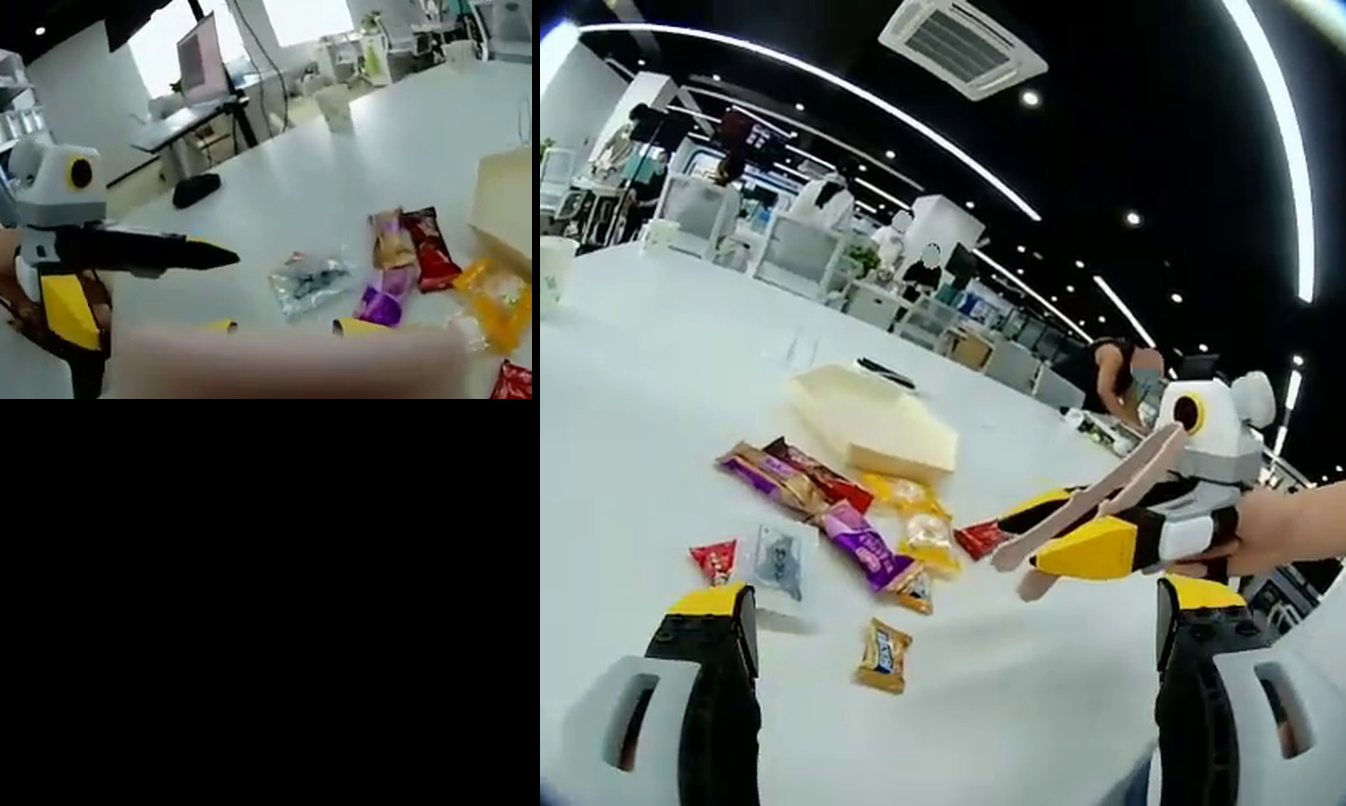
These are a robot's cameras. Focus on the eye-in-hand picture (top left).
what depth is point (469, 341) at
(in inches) Roughly 5.3 inches.
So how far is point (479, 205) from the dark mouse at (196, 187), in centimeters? It's about 44.6 centimeters.
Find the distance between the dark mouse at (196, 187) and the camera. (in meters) The depth is 0.524 meters.
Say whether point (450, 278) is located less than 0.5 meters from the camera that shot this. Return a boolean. true
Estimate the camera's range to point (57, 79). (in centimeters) The camera is 313.8 centimeters from point (57, 79).
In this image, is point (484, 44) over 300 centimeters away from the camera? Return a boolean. false
